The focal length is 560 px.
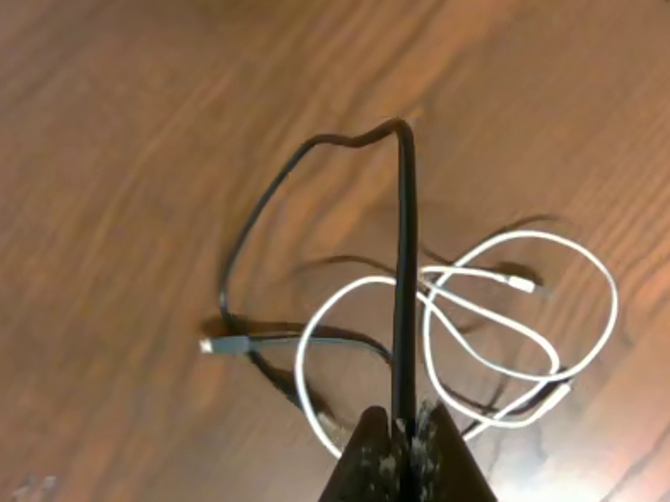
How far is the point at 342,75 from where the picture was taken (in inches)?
13.40

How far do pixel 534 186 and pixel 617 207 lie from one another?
0.055 metres

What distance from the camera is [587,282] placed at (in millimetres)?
330

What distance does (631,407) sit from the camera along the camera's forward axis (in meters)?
0.326

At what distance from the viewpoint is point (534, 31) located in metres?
0.337

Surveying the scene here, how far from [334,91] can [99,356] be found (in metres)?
0.210

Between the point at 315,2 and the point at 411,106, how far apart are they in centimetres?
8.6

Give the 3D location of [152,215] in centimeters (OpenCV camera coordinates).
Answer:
(-10.7, -2.1, 34.1)

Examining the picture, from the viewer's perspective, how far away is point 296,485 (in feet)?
1.087

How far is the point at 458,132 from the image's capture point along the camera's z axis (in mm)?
336

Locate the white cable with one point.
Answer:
(576, 303)

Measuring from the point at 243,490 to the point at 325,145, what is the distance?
211 mm

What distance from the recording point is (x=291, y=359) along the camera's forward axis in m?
0.334

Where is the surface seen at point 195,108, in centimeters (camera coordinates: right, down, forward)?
(-8.2, -8.5, 34.3)

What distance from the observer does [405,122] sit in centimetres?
33.8
